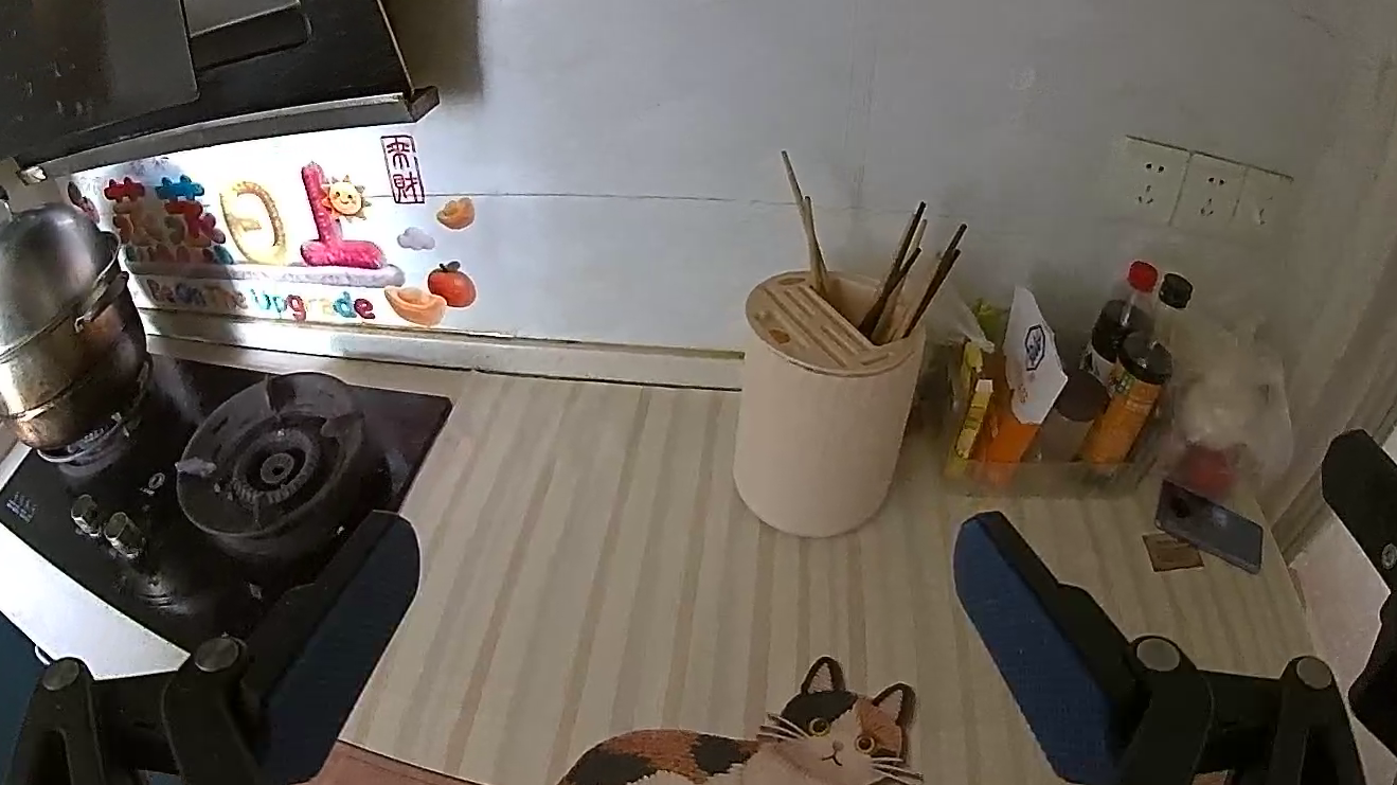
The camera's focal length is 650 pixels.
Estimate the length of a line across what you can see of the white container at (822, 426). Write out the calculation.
Real size ≈ 23.3 cm
Edges: (819, 536), (838, 275)
Size in the image = sqrt((838 - 819)^2 + (536 - 275)^2) = 262 px
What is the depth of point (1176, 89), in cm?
45.4
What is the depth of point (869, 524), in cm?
57.4
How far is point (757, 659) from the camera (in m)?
0.47
